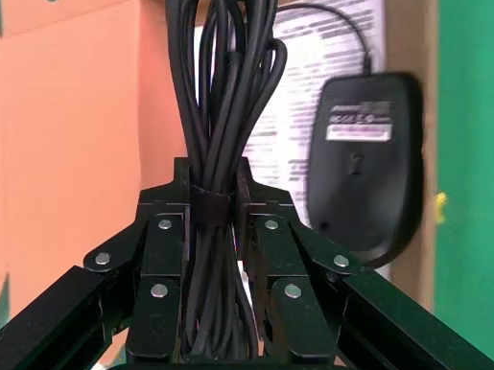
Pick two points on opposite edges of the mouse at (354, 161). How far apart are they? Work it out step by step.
Real size: about 5.6 cm
Edges: (308, 161), (422, 161)
Size in pixels = 422 - 308 = 114 px
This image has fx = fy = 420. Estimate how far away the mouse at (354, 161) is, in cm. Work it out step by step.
Distance = focal length * real size / size in pixels = 420 * 5.6 / 114 = 20.6 cm
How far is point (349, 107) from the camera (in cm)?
21.7
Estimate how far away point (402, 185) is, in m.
0.197
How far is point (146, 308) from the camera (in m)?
0.090
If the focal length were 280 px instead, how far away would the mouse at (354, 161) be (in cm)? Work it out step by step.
Distance = focal length * real size / size in pixels = 280 * 5.6 / 114 = 13.8 cm
